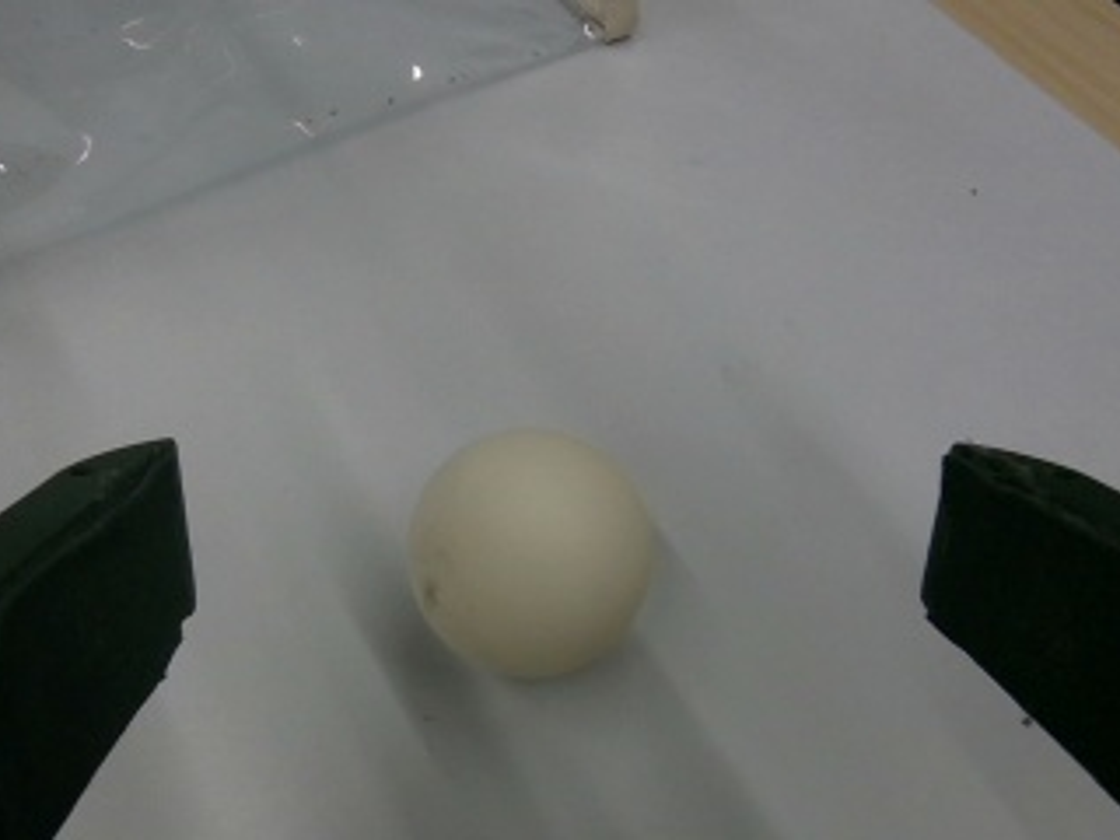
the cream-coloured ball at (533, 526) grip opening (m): 0.04
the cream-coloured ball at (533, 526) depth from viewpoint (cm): 11
